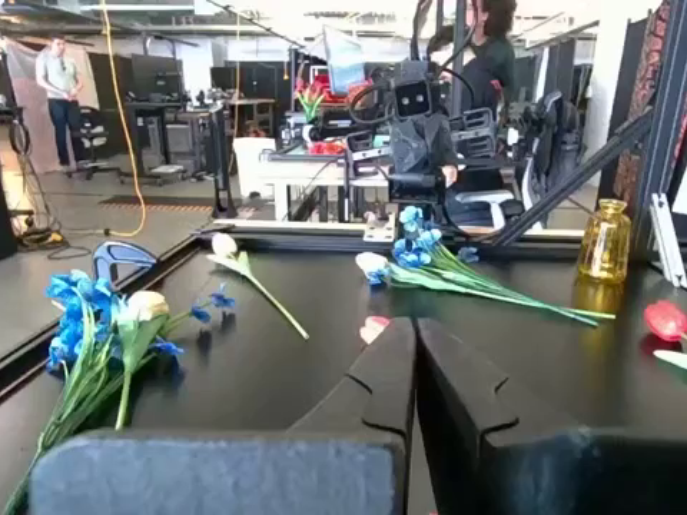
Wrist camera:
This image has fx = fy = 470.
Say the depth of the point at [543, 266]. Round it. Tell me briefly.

The depth of the point at [543, 266] is 27 in.

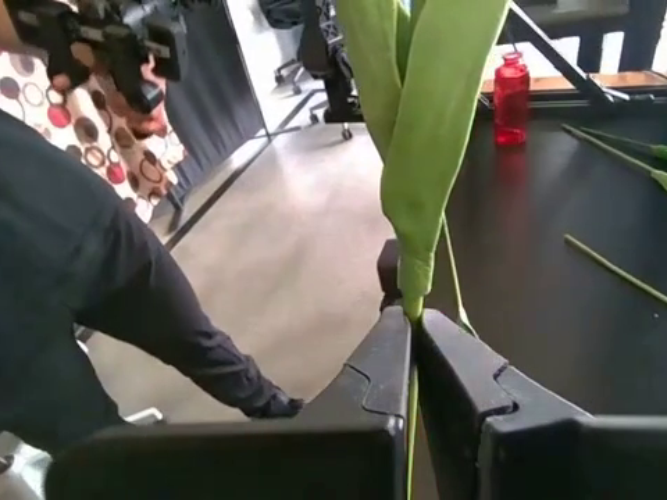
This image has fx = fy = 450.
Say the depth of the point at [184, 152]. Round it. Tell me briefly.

The depth of the point at [184, 152] is 99 in.

